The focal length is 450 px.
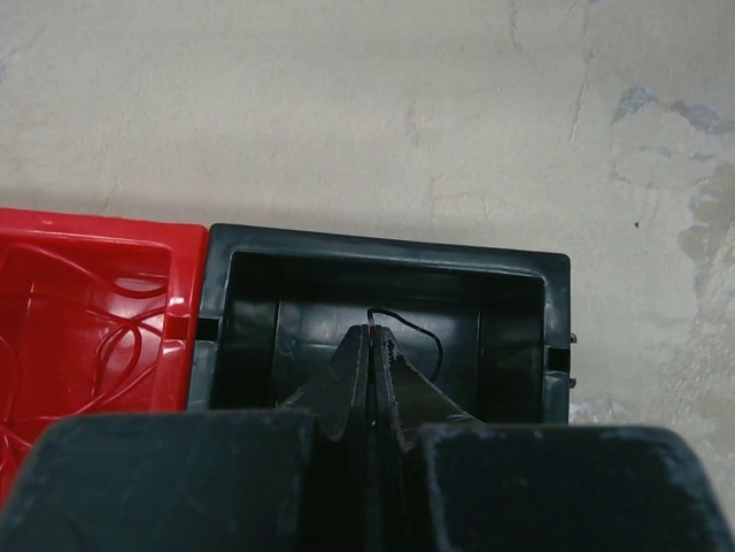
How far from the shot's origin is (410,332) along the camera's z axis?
0.717 ft

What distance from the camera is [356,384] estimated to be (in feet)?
0.309

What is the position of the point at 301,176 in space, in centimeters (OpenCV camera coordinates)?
(-3.9, -5.5, 23.3)

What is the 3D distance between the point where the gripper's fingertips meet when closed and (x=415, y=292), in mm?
56

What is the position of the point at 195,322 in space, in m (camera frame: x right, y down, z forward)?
(-0.057, 0.012, 0.142)

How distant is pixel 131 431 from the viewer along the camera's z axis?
0.109ft

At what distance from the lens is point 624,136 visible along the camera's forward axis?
0.241m

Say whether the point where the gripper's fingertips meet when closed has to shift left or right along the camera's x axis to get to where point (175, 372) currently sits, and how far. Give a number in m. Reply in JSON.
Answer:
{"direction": "left", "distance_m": 0.061}

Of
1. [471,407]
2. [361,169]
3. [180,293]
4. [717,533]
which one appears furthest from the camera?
[361,169]

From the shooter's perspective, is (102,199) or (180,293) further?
(102,199)

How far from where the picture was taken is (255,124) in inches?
9.33

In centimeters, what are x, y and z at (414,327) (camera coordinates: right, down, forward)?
(1.8, 2.1, 21.8)

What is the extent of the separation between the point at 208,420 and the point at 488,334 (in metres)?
0.189

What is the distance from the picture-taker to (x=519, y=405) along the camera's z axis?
0.157m

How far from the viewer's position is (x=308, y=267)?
15.7cm

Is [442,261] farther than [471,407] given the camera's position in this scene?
No

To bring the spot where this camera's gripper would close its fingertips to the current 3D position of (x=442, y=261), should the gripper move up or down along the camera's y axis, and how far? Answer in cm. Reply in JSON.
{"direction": "up", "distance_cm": 2.5}

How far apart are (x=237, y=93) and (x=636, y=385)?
253 millimetres

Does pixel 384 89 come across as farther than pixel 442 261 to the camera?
Yes

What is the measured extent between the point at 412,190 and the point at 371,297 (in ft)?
0.199

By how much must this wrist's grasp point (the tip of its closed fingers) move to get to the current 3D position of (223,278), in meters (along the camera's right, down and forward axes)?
(-0.047, -0.019, -0.006)

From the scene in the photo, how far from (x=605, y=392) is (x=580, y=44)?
0.620ft

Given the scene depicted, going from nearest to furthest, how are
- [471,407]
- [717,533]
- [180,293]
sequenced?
[717,533] < [180,293] < [471,407]

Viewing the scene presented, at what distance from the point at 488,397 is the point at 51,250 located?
0.583 feet

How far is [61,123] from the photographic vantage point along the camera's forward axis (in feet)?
0.770

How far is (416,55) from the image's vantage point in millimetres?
246

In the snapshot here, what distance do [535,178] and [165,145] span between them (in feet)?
0.637
